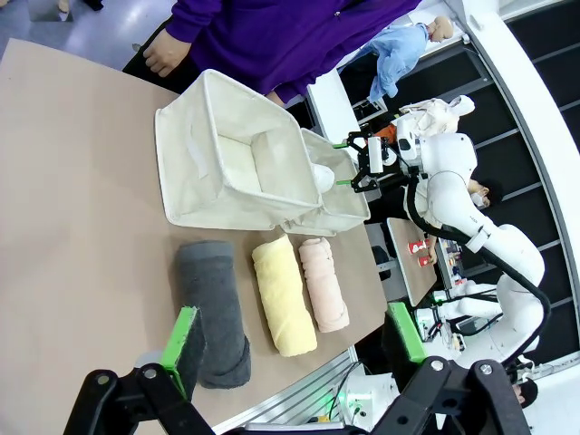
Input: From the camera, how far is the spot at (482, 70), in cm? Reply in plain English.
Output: Its depth is about 355 centimeters.
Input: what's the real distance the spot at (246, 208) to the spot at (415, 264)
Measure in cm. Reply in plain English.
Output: About 218 centimeters.
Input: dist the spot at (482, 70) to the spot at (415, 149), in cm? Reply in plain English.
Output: Close to 414 centimeters.
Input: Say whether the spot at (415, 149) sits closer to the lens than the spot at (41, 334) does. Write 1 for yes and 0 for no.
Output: 0
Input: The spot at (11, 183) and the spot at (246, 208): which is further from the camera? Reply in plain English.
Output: The spot at (246, 208) lies farther out.
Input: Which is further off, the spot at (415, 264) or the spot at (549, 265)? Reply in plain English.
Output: the spot at (549, 265)
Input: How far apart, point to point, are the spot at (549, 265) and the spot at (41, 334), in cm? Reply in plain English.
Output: I get 450 centimeters.
